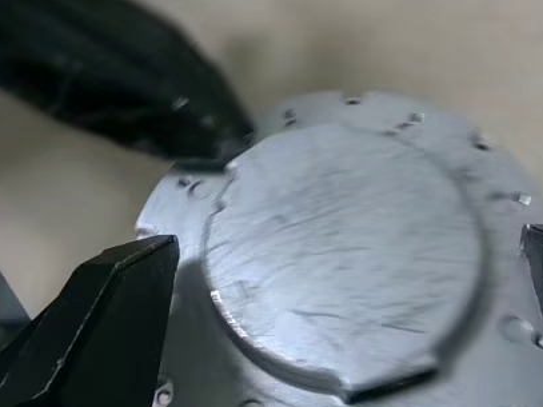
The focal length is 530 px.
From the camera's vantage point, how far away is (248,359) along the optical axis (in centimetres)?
9.4

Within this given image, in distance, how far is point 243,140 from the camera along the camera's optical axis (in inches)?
4.65

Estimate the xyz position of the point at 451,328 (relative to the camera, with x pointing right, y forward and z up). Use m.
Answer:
(0.031, 0.090, -0.022)

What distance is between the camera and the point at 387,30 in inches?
7.13

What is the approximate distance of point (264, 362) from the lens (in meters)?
0.092

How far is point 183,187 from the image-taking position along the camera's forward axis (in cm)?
11.6

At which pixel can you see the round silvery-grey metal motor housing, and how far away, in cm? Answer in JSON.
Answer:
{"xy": [336, 311], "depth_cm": 9.3}

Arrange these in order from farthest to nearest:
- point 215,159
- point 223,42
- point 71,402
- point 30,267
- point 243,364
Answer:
point 223,42 > point 30,267 > point 215,159 > point 243,364 > point 71,402

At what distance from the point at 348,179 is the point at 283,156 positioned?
16 millimetres

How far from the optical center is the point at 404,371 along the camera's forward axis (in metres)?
0.087

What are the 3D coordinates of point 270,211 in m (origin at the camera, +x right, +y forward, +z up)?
(0.000, 0.109, -0.002)

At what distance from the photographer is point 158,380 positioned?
0.093 meters

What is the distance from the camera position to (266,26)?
0.190 m

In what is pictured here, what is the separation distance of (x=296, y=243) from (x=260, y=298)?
13mm

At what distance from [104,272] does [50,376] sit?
0.064 feet

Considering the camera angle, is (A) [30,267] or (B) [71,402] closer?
(B) [71,402]

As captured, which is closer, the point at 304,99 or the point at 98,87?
the point at 98,87
